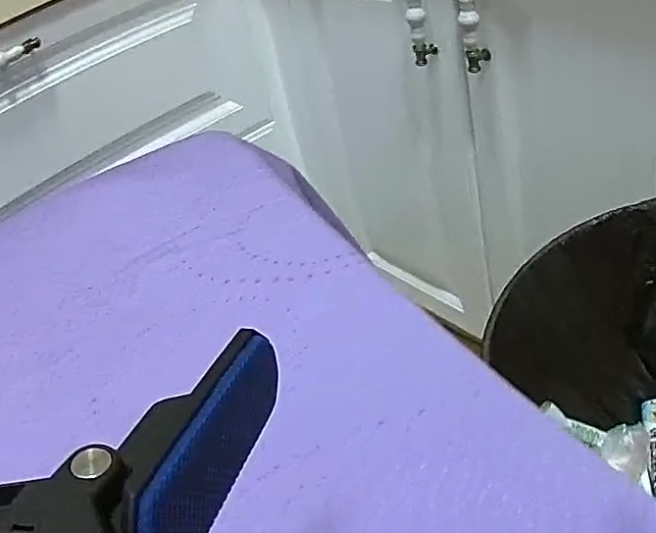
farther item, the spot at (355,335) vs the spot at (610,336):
The spot at (610,336)
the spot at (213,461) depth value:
96 mm
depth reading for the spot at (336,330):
280 mm
